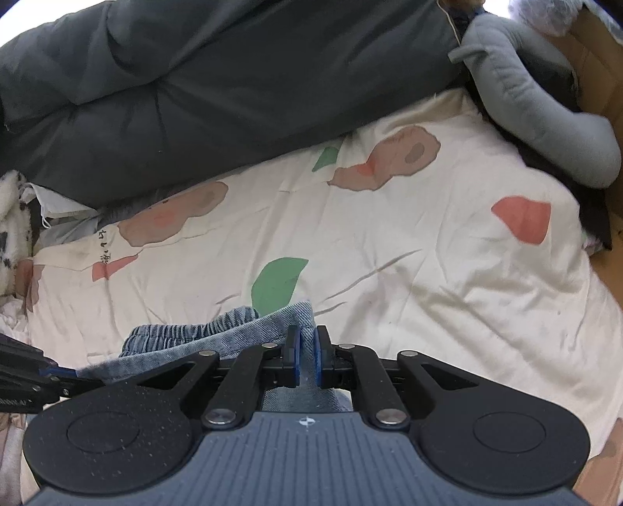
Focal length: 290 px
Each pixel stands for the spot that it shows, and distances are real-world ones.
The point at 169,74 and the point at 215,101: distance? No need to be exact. 9 centimeters
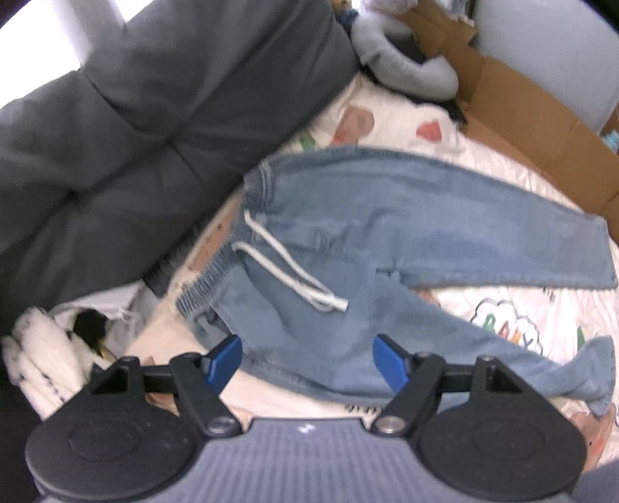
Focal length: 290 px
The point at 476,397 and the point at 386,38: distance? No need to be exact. 70 centimeters
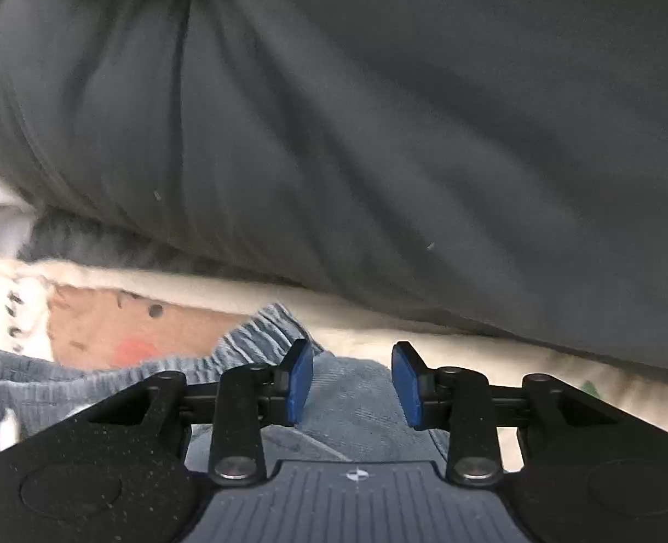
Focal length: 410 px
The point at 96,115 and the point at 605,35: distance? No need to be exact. 24 centimeters
